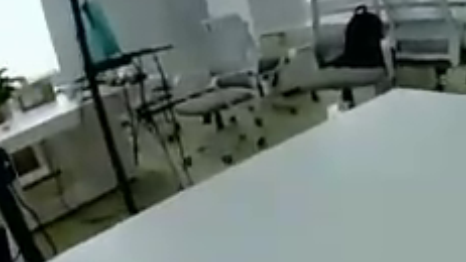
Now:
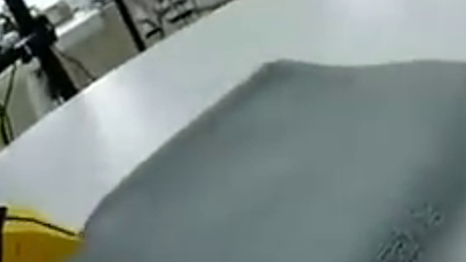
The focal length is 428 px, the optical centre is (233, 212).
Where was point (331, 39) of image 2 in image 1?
out of view
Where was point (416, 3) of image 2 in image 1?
out of view
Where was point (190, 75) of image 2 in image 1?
out of view
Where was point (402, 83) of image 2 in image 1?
out of view
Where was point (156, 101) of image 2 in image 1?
out of view
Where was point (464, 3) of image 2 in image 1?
out of view
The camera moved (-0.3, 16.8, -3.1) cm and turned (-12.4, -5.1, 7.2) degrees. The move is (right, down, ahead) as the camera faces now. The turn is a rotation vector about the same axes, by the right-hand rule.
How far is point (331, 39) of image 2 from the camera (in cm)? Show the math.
Same point in image 1: out of view, so can't triangulate
Depth by eye ≈ 34.5 cm
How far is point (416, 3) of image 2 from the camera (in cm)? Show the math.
Same point in image 1: out of view, so can't triangulate
Depth by eye ≈ 35.0 cm
